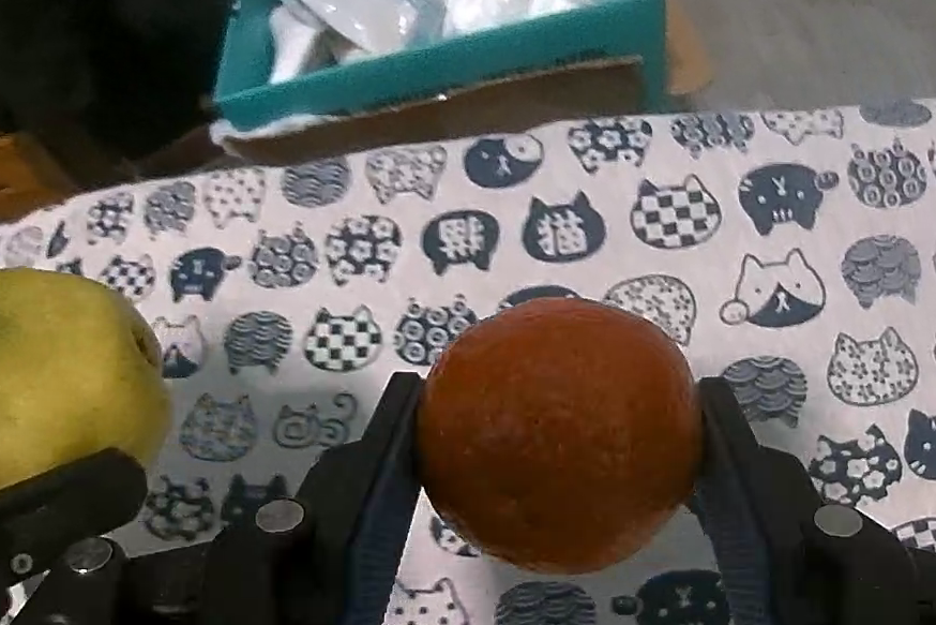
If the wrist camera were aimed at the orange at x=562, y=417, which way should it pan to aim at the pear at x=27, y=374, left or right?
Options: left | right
left
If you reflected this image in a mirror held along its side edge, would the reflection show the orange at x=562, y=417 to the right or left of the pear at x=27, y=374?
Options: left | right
left
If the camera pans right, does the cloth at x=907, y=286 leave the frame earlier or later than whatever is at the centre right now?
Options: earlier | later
later
